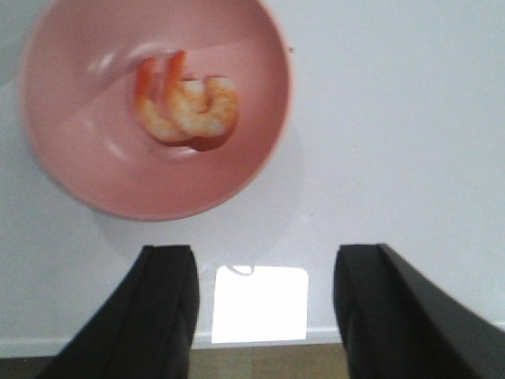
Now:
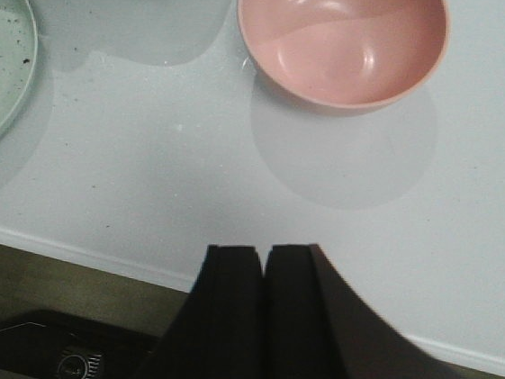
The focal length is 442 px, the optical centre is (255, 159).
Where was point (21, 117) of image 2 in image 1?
out of view
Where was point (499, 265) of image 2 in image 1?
[387, 241]
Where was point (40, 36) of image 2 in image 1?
out of view
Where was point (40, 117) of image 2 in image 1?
out of view
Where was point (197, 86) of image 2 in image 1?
hidden
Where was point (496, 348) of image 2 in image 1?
hidden
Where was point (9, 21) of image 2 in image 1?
out of view
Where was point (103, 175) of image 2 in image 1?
out of view
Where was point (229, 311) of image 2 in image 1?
on the gripper
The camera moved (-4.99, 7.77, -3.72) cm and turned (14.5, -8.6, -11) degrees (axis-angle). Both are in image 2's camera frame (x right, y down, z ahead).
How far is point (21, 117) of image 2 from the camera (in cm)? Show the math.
Same point in image 1: out of view, so can't triangulate
Estimated depth: about 31.5 cm
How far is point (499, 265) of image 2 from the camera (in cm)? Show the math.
Same point in image 1: (387, 241)
Lens distortion: small
Corrected for the turn = (387, 241) rotated by (-14.5, 8.6, 11) degrees = (447, 410)
Disparity in y = 410 - 265 = 145 px
Pixels from centre = 410 - 159 = 251 px
Depth = (focal length * move down - pixels from centre * move ahead) / disparity = (442 * 7.77 - 251 * (-3.72)) / 145 = (3434.34 - (-933.72)) / 145 = 4368.06 / 145 = 30.1 cm
